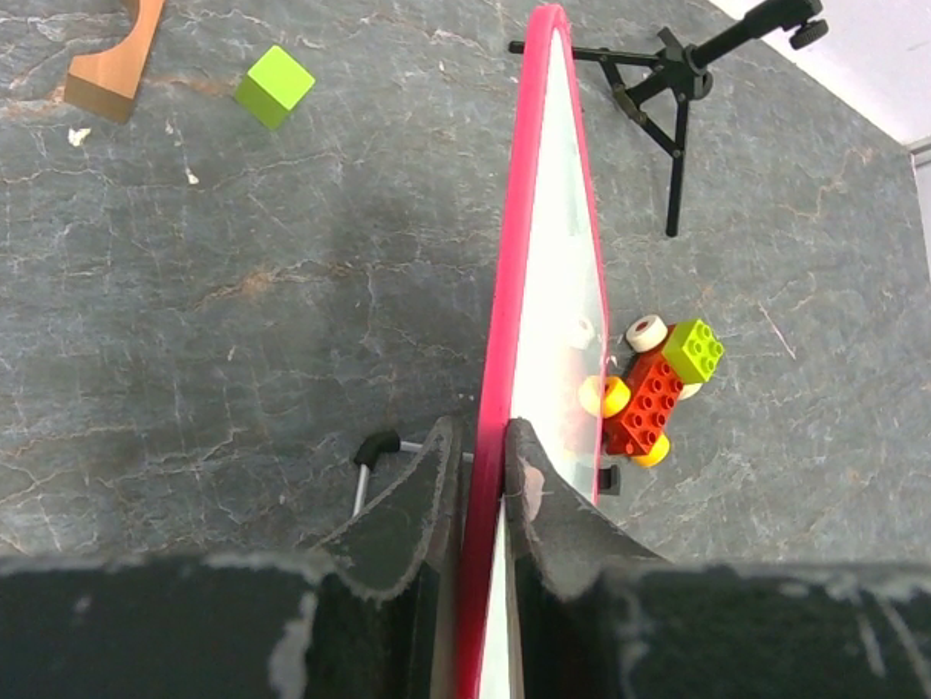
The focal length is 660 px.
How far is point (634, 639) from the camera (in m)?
0.032
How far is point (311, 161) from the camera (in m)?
0.348
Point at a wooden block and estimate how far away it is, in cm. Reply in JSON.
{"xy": [104, 74], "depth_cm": 27.4}
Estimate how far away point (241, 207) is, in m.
0.321
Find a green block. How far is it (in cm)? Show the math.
Position in the image: (276, 85)
Edge pixels: (252, 112), (295, 62)
Span in pixels = sqrt((295 - 252)^2 + (112 - 62)^2) = 66 px
Actual span: about 3.2 cm
Depth = focal length * actual span / span in pixels = 660 * 3.2 / 66 = 32.0 cm
